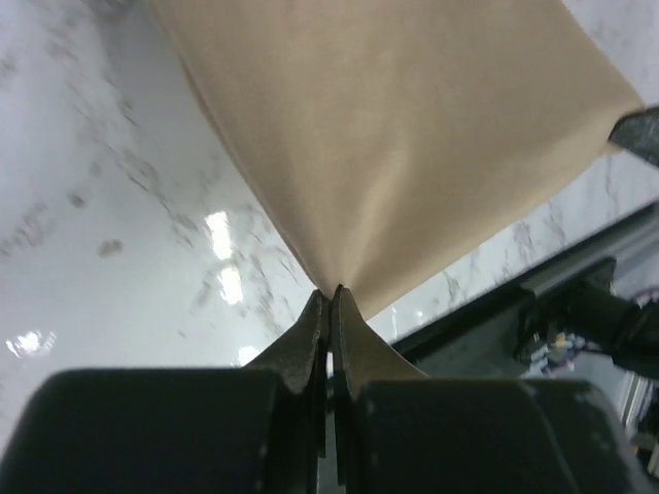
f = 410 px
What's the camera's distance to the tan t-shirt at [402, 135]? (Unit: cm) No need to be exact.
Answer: 19 cm
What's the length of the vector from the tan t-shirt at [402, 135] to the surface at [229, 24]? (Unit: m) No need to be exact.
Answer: 0.09 m
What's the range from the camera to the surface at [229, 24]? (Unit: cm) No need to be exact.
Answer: 16 cm
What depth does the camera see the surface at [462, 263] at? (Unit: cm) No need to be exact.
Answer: 35 cm
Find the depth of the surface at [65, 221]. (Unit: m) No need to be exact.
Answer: 0.17 m
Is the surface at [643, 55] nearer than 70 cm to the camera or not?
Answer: yep
